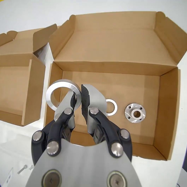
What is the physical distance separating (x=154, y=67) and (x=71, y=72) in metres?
0.243

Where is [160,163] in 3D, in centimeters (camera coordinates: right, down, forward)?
(19.9, 20.9, 25.2)

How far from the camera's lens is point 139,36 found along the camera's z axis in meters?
0.278

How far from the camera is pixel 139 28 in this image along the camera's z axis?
30.4 cm

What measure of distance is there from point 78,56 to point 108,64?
8.9cm

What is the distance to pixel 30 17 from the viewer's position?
0.415 m

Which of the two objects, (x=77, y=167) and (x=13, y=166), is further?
(x=13, y=166)

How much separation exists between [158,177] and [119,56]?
1.233 feet

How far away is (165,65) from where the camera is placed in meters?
0.201

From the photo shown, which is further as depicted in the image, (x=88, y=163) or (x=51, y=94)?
(x=51, y=94)

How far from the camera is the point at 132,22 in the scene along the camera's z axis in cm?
30.5

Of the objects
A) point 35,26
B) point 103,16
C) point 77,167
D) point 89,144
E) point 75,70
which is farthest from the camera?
point 35,26

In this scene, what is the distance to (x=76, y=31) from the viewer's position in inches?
13.19

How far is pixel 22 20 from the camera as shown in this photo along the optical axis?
0.426 meters

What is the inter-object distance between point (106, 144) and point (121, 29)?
382 millimetres

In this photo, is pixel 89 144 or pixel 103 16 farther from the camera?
pixel 103 16

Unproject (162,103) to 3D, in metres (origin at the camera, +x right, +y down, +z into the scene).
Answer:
(0.184, 0.028, 0.234)

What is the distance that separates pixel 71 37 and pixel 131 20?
234 millimetres

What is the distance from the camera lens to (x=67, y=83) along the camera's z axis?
0.376 feet

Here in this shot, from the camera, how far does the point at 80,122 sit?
0.284 m

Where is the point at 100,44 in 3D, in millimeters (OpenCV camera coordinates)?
(19, -153, 260)

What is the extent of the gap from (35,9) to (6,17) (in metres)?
0.258

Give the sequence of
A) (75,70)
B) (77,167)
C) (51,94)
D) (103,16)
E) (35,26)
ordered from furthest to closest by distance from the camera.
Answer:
(35,26) > (103,16) > (75,70) > (51,94) > (77,167)
